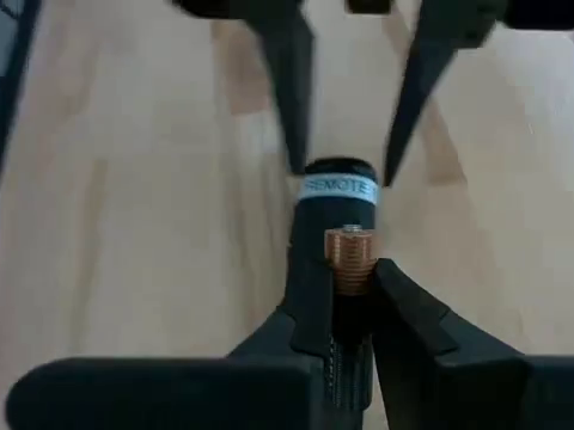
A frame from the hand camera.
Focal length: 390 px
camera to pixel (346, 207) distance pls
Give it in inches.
It's about 7.8 in away.
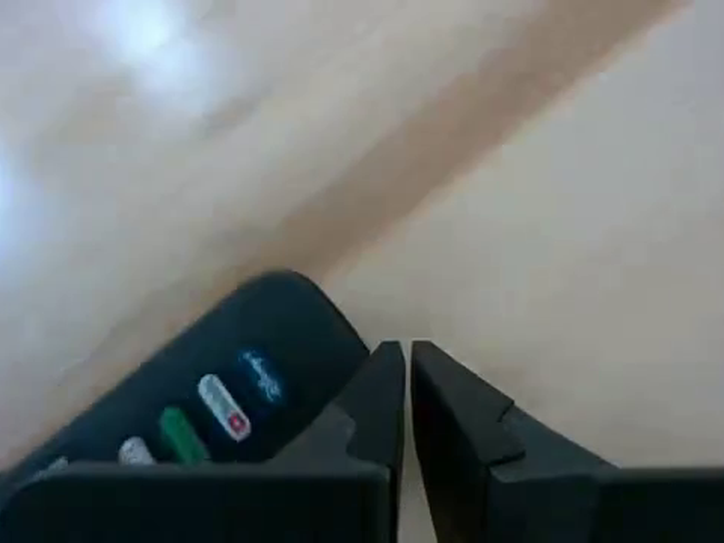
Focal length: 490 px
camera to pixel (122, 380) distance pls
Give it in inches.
It's about 4.4 in away.
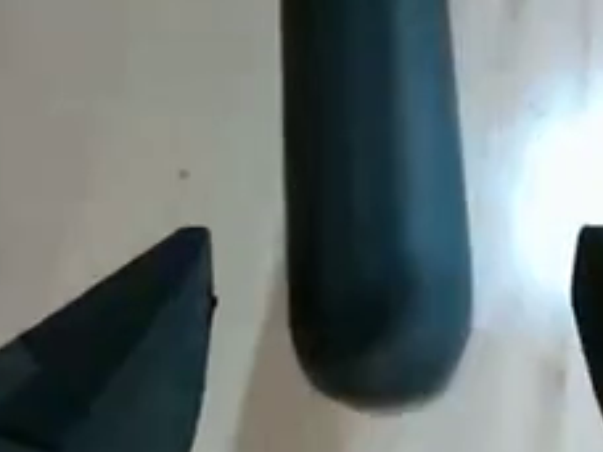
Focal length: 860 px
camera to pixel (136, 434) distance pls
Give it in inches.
It's about 2.9 in away.
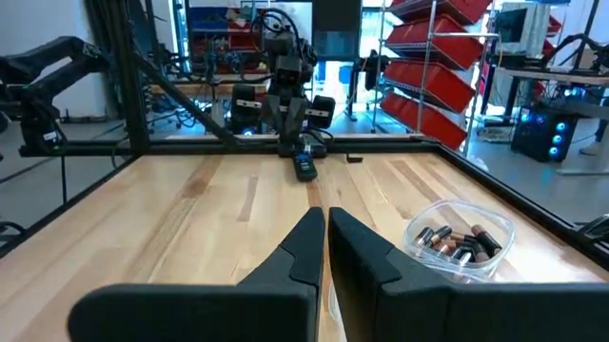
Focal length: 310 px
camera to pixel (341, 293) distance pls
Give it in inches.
It's about 3.3 in away.
